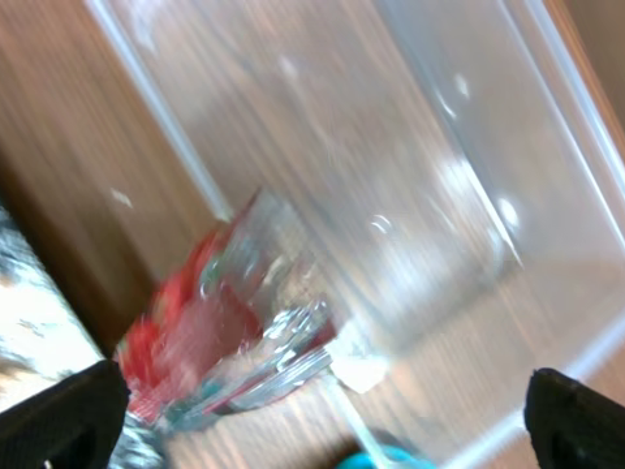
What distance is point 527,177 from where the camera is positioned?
26.5cm

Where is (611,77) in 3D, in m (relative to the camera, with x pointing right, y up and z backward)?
(0.236, 0.124, -0.322)

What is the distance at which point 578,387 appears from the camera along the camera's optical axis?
0.259ft

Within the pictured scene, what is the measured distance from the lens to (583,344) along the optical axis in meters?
0.320

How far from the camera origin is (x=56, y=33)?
0.248m

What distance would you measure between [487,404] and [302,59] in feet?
0.899

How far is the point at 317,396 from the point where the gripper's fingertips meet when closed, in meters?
0.189

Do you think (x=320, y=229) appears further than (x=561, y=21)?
No

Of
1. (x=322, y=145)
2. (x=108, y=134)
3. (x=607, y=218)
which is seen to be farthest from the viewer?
(x=322, y=145)

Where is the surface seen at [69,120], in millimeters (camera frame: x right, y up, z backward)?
(-140, 66, -248)

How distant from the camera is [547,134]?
0.235 metres

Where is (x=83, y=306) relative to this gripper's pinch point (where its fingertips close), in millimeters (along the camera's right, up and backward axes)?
(-133, -7, -150)

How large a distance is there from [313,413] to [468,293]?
135 mm

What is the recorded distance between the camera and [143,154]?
0.840 feet

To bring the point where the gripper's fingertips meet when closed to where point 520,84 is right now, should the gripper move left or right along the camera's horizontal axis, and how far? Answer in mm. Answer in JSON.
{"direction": "right", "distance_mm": 115}

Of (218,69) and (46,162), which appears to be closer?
(46,162)

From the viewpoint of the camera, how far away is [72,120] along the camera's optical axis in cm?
24.8

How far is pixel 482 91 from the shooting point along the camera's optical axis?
262 millimetres

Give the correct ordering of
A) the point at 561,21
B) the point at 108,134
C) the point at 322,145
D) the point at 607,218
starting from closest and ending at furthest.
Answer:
the point at 607,218, the point at 108,134, the point at 322,145, the point at 561,21

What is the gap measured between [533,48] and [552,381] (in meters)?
0.196

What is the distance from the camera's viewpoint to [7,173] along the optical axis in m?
0.240

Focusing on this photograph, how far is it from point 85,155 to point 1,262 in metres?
0.072

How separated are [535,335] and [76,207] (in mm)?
324

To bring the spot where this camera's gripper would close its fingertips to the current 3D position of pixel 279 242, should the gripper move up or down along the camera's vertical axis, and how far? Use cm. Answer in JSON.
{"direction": "up", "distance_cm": 2.8}

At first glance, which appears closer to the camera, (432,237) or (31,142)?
(31,142)

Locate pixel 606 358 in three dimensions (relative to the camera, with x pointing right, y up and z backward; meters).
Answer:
(0.235, -0.099, -0.326)

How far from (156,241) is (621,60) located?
35.8 cm
